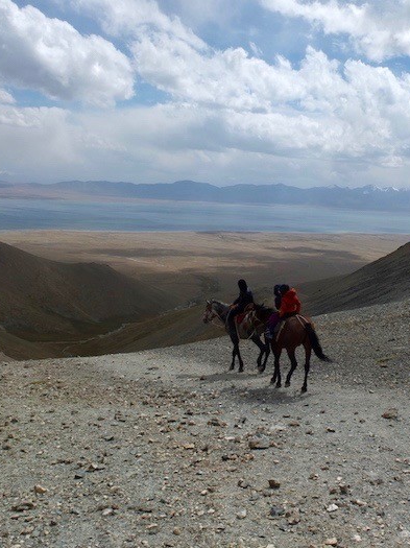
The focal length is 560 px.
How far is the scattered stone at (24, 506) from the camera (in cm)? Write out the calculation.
Edge pixels: (10, 509), (34, 504)
True size ≈ 29.0 cm
Size in pixels = √((34 − 10)² + (509 − 504)²) = 25 px
Distance = focal length × true size ÷ size in pixels = 560 × 29.0 ÷ 25 = 649.6 cm
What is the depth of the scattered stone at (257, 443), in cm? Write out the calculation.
Edge pixels: (247, 443), (270, 442)
True size ≈ 35.8 cm
Size in pixels = √((270 − 247)² + (443 − 442)²) = 23 px
Distance = focal length × true size ÷ size in pixels = 560 × 35.8 ÷ 23 = 871.7 cm
